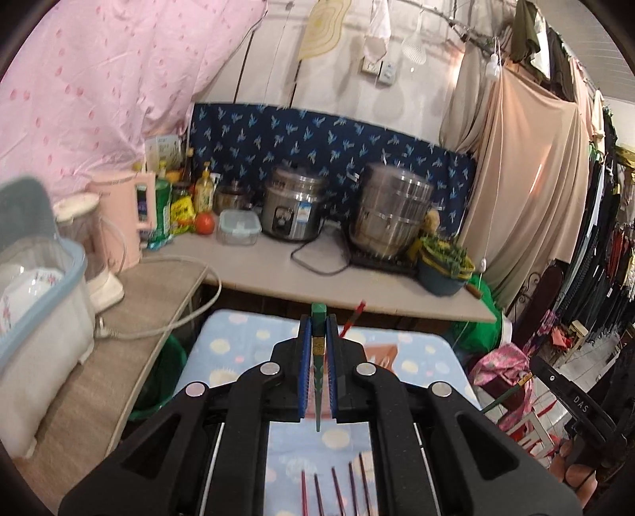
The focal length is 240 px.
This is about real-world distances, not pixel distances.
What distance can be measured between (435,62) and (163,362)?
1801 mm

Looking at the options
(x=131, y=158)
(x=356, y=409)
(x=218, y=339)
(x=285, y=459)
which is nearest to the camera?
(x=356, y=409)

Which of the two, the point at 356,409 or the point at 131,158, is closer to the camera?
the point at 356,409

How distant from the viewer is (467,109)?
2.995 feet

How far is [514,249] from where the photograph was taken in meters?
1.064

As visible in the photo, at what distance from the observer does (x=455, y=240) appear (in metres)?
1.115

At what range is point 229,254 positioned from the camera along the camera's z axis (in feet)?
2.484

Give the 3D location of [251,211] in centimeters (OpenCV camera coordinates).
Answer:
(-29.6, -20.5, 104.5)

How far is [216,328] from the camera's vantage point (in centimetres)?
53.0

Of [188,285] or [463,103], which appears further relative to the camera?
[463,103]

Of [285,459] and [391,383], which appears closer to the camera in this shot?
[391,383]

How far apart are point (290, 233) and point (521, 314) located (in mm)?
1420

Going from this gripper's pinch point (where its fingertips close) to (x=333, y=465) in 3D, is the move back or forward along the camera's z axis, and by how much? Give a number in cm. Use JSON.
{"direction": "forward", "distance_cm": 16.6}

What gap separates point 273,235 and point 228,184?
0.459 meters

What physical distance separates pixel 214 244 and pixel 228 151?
1.739ft

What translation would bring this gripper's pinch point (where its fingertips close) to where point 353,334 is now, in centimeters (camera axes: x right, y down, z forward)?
(9.2, 16.6, 48.3)

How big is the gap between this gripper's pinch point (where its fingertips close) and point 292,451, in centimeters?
34.5

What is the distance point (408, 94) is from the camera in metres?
1.000

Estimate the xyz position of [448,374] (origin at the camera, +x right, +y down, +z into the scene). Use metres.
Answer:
(0.342, 0.307, 0.522)

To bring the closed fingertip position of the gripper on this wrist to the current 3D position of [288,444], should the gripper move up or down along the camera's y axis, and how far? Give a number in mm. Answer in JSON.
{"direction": "down", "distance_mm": 282}

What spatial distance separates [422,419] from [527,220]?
147.6 cm

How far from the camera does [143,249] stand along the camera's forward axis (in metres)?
0.627

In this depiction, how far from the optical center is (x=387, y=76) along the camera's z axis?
92.7 cm

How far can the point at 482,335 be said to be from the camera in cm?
89.3

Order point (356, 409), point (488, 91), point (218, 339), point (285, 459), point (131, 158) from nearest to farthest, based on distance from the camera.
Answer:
point (356, 409) → point (285, 459) → point (218, 339) → point (131, 158) → point (488, 91)

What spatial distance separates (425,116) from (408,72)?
10.40 inches

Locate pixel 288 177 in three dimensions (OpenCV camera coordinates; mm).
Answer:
(-107, -287, 835)
